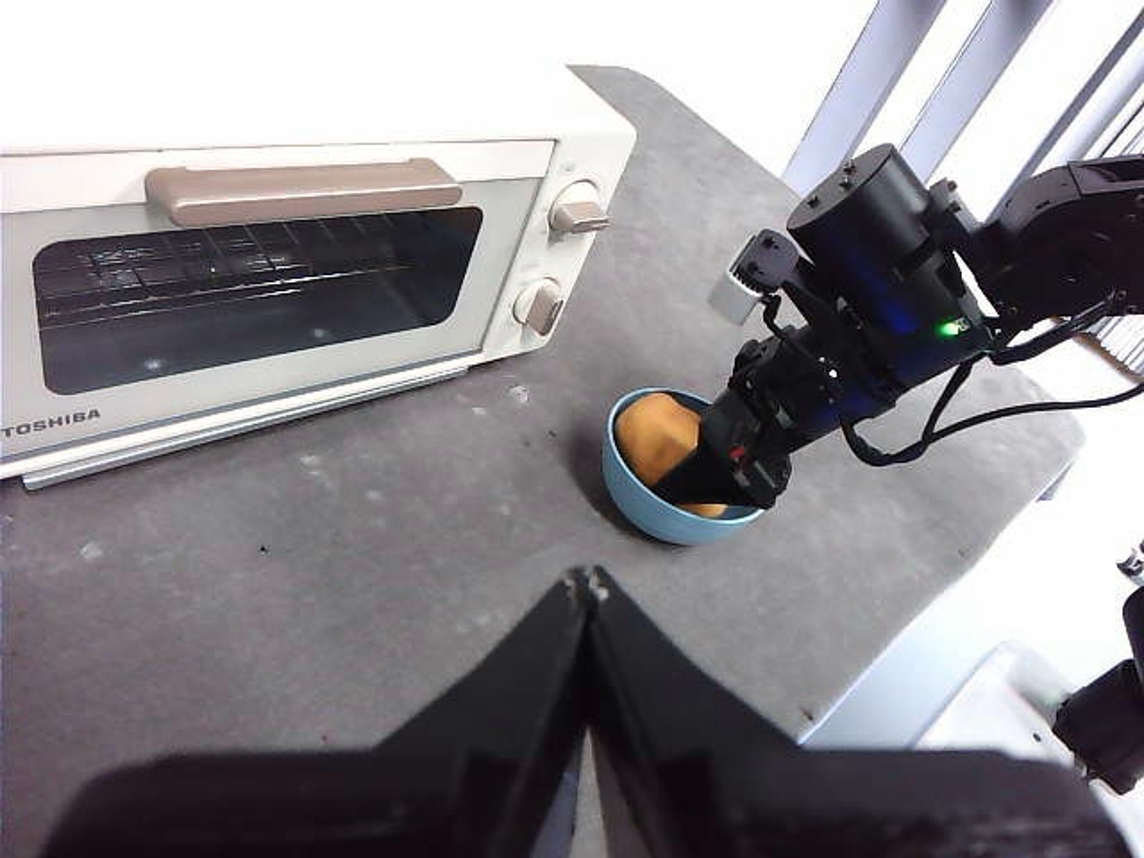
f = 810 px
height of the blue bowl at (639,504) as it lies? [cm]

About 5.0 cm.

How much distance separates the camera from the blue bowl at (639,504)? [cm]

About 50.9 cm.

